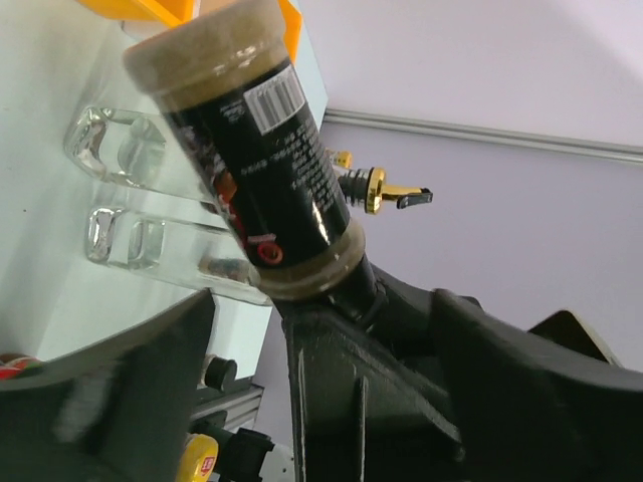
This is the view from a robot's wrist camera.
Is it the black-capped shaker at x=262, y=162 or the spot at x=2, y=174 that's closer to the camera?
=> the black-capped shaker at x=262, y=162
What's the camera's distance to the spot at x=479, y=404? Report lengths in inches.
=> about 3.4 in
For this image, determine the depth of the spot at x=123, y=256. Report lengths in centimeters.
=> about 37.7 cm
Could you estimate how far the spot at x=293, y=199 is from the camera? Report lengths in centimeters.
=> about 11.2 cm
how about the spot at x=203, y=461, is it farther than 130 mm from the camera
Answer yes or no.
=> yes
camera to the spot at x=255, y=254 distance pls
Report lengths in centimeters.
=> about 12.1 cm
